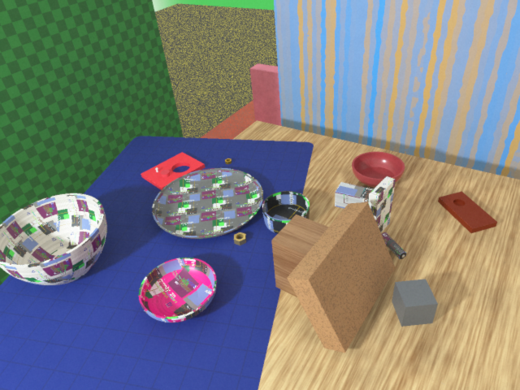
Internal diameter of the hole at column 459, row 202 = 19 mm
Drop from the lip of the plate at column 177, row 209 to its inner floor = 13 mm
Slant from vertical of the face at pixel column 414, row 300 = 90 degrees
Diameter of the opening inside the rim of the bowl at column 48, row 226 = 158 mm
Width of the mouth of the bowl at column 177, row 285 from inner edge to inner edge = 105 mm
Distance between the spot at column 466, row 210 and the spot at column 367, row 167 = 200 mm
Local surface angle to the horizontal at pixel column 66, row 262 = 83 degrees
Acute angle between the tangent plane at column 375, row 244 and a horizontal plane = 64 degrees
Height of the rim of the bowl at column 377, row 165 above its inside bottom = 26 mm
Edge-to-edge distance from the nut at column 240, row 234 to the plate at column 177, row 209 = 7 mm
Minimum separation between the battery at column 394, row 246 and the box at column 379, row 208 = 6 mm
